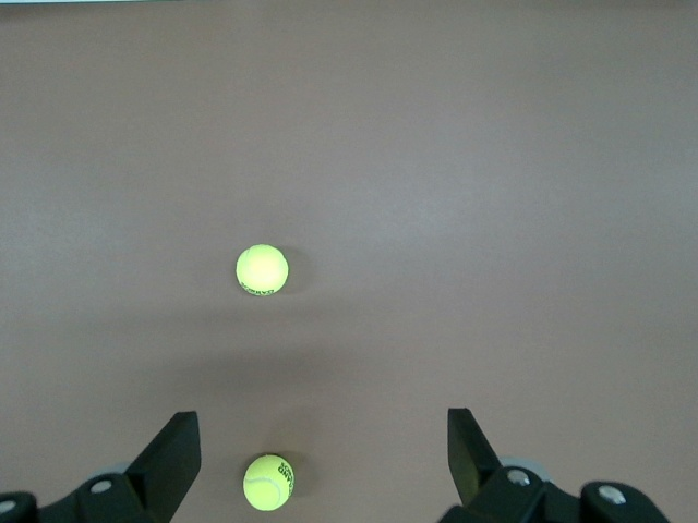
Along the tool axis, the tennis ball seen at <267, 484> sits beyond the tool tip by 35 cm.
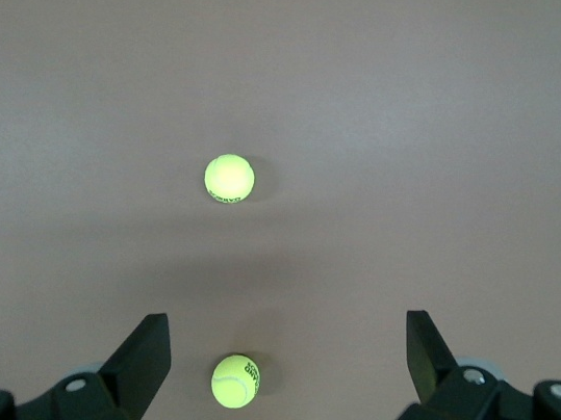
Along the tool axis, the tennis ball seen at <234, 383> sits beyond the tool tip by 35 cm.
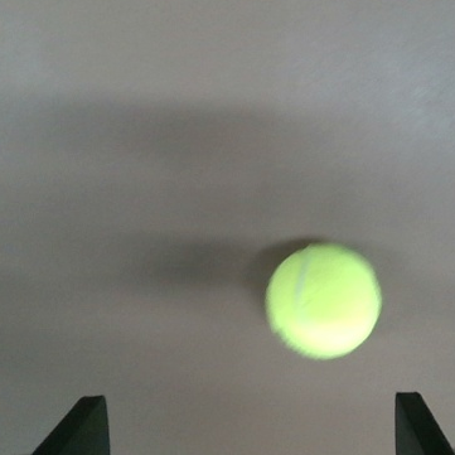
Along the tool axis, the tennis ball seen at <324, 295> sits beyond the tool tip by 11 cm.
